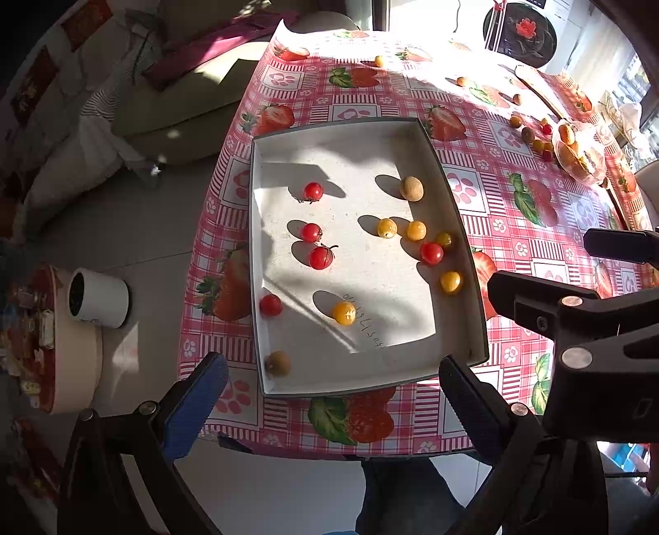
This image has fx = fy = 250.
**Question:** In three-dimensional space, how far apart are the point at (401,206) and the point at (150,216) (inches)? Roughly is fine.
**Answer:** 50

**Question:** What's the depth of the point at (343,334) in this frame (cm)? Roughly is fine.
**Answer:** 24

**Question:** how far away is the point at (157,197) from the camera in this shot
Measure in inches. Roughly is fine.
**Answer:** 41

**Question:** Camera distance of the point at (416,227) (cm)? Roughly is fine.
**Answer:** 25

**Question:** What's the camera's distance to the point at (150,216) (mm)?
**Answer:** 1016

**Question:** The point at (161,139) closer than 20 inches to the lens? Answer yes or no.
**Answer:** no

